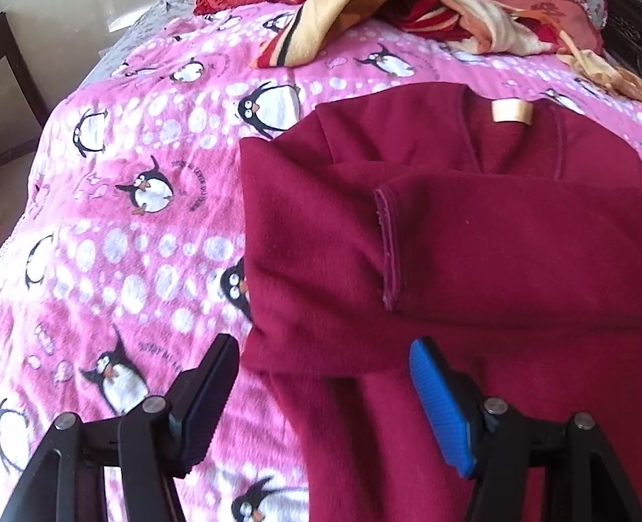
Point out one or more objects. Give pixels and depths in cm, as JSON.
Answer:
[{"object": "tan neck label", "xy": [511, 112], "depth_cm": 19.9}, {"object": "pink penguin blanket", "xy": [135, 223], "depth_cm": 19.6}]

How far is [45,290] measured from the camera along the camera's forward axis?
0.549 ft

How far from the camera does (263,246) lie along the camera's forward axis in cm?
18.2

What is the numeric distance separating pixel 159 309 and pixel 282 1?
1.211 feet

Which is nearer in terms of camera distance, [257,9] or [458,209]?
[458,209]

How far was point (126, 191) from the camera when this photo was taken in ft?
0.685

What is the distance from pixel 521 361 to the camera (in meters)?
0.163

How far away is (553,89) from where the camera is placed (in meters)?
0.243

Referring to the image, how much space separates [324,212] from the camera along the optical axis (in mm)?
183

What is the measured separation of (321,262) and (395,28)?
28.0 cm

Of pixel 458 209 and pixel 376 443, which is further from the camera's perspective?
pixel 458 209

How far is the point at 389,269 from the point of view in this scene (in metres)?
0.170

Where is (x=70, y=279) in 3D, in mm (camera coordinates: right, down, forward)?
(-172, 13, 173)

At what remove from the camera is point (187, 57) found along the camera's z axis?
0.294m

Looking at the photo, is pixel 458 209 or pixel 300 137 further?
pixel 300 137

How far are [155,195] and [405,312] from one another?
18.7 cm

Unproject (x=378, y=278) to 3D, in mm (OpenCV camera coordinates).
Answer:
(31, 9, 172)

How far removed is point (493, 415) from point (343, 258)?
0.395 ft
